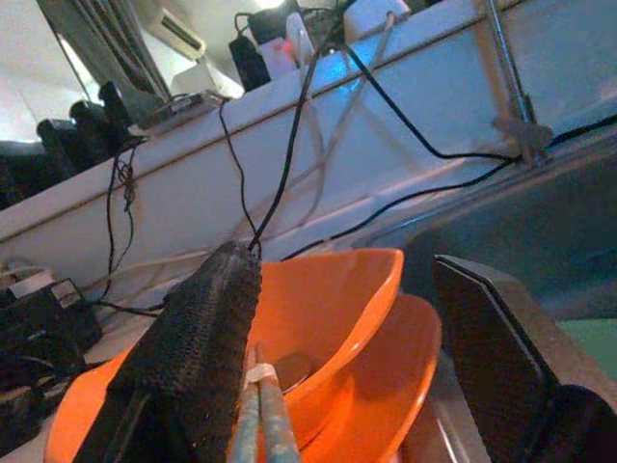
Operator: I want to know how far the surface at (484, 204) is from the camera.
Robot: 47cm
Operator: What is the distance between the surface at (484, 204) and the surface at (108, 327), measured point to point?
Robot: 57cm
Operator: For the surface at (108, 327) and the surface at (421, 301), whose distance to the camera is larger?
Robot: the surface at (108, 327)
Operator: How far away does the surface at (138, 180) sit from the point where this was shot?
Robot: 57cm
Operator: I want to know how far the surface at (534, 96) is from the camera.
Robot: 53cm
Operator: If I'm looking through this camera, how far away is the surface at (202, 129)?
Robot: 54cm
